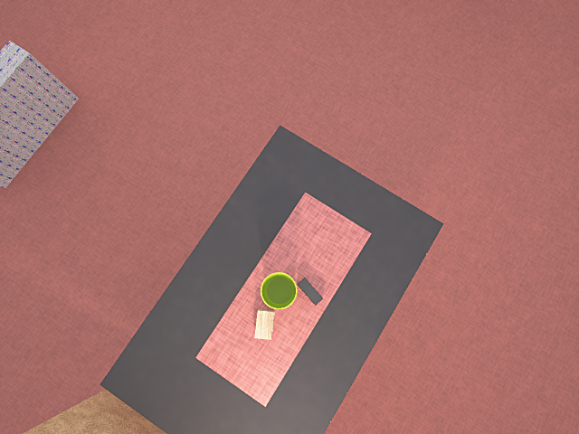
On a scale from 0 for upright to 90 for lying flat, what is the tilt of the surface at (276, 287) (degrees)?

90 degrees

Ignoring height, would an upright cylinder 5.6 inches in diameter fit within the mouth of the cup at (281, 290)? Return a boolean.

false

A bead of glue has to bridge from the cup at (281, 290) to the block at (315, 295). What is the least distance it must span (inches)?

0.3 inches

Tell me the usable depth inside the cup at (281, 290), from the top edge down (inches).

4.6 inches

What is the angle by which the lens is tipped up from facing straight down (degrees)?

11 degrees

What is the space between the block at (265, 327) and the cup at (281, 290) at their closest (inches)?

0.6 inches

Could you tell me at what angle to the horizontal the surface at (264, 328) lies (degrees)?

0 degrees

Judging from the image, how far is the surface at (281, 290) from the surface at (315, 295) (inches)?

3.7 inches

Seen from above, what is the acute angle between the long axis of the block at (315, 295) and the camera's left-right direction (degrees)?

48 degrees

